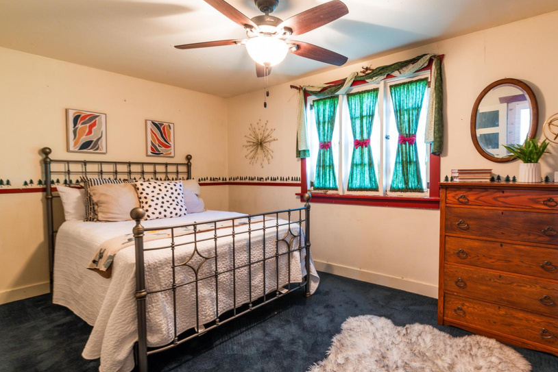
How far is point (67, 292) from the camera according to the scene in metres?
2.67

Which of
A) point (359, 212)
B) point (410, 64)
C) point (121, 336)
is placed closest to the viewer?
point (121, 336)

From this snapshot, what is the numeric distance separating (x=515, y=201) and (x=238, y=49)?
8.27 feet

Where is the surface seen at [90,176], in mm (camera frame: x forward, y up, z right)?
(3433, 99, -2004)

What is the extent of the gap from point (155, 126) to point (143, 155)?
0.39m

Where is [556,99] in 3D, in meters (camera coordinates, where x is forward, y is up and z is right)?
(2.03, 0.64, 2.05)

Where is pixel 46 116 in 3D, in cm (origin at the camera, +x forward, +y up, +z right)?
(315, 67, -224)

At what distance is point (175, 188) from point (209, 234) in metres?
1.19

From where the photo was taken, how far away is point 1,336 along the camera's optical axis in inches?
92.8

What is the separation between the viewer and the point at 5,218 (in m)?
2.98

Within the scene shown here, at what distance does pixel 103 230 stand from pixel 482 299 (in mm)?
2873

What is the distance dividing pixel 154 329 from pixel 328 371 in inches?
41.8

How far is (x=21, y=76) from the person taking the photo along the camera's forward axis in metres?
3.03

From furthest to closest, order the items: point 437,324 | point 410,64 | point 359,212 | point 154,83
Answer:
point 154,83 > point 359,212 > point 410,64 > point 437,324

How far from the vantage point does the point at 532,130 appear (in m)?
2.10

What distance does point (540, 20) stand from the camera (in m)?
2.09

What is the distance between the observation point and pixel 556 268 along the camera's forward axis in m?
1.70

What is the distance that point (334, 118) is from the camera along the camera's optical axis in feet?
11.0

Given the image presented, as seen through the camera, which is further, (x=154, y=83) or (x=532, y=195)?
(x=154, y=83)

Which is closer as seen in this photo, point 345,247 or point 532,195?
point 532,195

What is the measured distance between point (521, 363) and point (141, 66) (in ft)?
13.3

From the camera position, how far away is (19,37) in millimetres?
2734

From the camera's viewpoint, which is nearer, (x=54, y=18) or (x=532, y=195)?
(x=532, y=195)
